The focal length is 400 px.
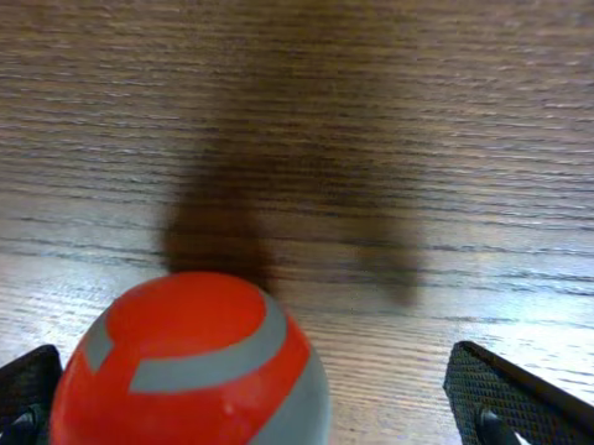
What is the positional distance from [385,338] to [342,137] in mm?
59

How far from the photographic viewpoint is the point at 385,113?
97mm

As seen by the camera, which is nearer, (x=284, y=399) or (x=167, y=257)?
(x=284, y=399)

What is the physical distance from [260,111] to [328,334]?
6.7 centimetres

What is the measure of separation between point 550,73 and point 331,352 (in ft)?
0.295

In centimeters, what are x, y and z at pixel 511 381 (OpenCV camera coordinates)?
(3.9, 2.9, 7.7)

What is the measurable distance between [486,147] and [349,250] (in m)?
0.041

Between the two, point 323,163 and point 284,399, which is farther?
point 323,163

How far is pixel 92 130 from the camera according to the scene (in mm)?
102

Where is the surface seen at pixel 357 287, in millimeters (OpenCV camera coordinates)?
(16, 18, 114)

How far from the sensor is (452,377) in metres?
0.098

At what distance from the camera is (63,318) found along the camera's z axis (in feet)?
0.407

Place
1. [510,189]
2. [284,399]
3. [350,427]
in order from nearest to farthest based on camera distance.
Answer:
[284,399] → [510,189] → [350,427]

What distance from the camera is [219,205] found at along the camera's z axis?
0.107 m

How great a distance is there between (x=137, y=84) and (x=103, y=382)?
0.070 m

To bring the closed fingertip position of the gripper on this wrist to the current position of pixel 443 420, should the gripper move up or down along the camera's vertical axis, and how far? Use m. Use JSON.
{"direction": "down", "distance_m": 0.028}

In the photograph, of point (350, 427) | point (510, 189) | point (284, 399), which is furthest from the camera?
point (350, 427)

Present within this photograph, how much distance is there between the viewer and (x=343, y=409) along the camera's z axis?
0.129 m

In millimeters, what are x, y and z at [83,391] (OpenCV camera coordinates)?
(-39, 31, 69)

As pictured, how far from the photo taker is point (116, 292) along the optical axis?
11.9 cm

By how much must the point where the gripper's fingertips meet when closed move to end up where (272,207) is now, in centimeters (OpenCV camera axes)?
(0.3, -3.8, 1.2)

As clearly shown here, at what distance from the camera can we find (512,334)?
11.6 cm

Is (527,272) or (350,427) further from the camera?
(350,427)

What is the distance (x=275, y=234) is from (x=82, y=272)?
0.202 feet

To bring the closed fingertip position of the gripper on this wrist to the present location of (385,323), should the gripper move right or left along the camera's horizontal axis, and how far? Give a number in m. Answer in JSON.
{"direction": "right", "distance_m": 0.035}

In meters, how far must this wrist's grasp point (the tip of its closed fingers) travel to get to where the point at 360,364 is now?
0.041

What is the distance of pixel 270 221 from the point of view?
10.8 cm
